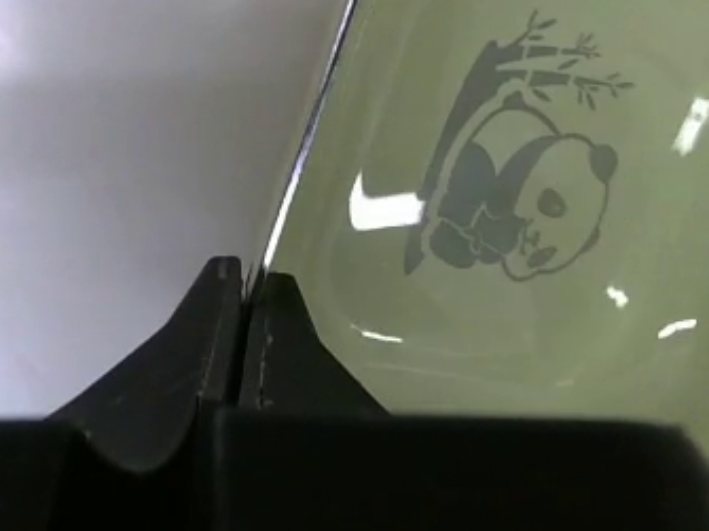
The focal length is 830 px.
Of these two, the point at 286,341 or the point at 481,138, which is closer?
the point at 286,341

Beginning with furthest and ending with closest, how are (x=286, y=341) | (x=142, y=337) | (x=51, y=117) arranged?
1. (x=142, y=337)
2. (x=51, y=117)
3. (x=286, y=341)

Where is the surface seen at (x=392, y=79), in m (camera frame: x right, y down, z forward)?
(0.008, -0.039, 0.171)

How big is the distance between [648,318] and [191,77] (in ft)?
0.406

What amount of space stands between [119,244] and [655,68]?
126 millimetres

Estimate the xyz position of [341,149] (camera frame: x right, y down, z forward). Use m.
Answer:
(-0.003, -0.024, 0.173)

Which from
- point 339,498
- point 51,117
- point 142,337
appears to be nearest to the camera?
point 339,498

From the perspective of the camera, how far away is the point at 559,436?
0.036 meters

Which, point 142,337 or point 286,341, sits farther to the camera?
point 142,337

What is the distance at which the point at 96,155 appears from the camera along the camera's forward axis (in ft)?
0.573

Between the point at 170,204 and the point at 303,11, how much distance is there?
0.052m

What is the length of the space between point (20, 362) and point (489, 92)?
0.120m

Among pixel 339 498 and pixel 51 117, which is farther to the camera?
pixel 51 117

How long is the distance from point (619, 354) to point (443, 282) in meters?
0.052

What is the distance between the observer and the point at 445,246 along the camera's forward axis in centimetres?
18.5

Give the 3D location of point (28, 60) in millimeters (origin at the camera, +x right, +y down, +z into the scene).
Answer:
(-67, -42, 164)

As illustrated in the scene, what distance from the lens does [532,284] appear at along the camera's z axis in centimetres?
19.5

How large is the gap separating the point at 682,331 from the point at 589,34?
79mm

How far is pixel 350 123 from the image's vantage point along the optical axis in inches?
6.75

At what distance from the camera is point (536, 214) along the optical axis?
0.189 meters

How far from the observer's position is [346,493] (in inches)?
1.32

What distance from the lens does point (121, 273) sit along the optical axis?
0.185 m

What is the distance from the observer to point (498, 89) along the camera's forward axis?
17.7 cm
